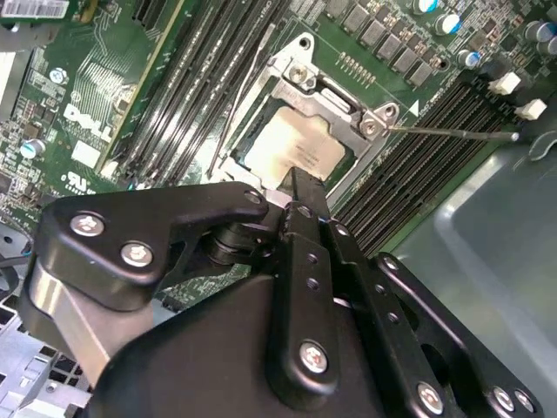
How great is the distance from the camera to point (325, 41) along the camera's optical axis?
166 mm

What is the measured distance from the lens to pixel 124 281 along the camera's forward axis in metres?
0.06

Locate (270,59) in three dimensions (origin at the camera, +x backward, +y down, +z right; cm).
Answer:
(-17.0, -7.3, -0.3)

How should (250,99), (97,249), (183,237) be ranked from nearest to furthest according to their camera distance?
1. (97,249)
2. (183,237)
3. (250,99)

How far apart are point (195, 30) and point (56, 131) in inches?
3.81

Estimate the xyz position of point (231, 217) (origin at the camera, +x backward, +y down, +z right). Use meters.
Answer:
(-0.103, 0.003, -0.013)

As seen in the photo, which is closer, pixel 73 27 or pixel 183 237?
pixel 183 237

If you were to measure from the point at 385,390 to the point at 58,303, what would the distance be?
0.07 metres

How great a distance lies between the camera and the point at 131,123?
0.17 m

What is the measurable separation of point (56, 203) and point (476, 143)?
0.20 meters

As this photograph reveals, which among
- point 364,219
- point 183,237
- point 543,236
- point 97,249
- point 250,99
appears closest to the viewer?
point 97,249

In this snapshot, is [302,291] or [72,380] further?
[72,380]

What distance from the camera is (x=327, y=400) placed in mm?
63

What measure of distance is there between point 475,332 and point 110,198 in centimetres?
15.4

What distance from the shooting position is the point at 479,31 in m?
0.16

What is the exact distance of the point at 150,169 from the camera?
192mm

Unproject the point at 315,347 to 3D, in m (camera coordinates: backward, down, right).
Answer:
(-0.065, 0.027, 0.007)

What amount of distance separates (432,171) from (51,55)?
0.689ft

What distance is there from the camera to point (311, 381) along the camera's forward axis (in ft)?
0.19

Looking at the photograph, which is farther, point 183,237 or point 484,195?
point 484,195

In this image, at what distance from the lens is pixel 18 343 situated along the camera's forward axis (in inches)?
9.05

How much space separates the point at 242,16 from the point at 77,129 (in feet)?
0.35

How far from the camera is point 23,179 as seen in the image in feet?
0.66
